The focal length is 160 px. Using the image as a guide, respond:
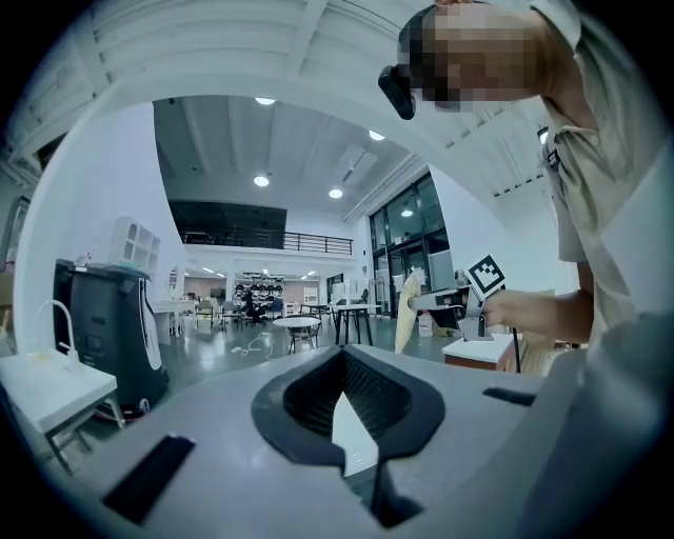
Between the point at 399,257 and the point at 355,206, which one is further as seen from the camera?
the point at 355,206

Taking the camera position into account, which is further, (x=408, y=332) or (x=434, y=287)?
(x=434, y=287)

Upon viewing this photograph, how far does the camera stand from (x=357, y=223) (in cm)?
754.7

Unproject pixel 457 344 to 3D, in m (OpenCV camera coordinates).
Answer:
(0.977, 0.642, 1.054)

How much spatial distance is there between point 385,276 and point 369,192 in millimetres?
3533

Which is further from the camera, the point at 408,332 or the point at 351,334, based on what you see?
the point at 351,334

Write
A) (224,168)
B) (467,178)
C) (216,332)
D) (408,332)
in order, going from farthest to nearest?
(224,168) > (216,332) > (467,178) > (408,332)

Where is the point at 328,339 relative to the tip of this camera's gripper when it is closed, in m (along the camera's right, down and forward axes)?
(-0.241, 1.493, 3.097)

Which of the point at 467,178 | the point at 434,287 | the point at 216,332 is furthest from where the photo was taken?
the point at 434,287

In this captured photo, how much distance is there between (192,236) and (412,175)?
28.962 ft

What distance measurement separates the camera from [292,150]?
498.6 centimetres

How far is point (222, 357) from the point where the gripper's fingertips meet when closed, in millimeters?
2860

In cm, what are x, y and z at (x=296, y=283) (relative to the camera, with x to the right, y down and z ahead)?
(-237.7, 92.7, 867.8)

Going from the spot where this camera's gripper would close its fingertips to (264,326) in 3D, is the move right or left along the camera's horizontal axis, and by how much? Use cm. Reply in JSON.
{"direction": "left", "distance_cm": 230.0}

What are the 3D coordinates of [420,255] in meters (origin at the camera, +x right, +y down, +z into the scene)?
(2.593, -0.379, 4.713)

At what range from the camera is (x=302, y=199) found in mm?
7073

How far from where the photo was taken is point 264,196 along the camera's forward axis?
6318 mm

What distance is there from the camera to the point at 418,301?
305 millimetres

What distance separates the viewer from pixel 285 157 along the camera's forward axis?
17.303 feet

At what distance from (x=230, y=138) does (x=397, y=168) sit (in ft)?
19.665

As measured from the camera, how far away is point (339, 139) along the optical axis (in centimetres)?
451.5

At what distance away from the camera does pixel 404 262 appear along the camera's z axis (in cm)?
525.9

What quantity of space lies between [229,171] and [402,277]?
8.418 metres

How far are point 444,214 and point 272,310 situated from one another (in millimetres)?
6460

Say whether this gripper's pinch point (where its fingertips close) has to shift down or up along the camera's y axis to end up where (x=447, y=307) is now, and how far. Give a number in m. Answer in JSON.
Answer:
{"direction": "down", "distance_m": 0.026}

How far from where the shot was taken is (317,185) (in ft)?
22.073

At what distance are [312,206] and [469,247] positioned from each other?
6.513 meters
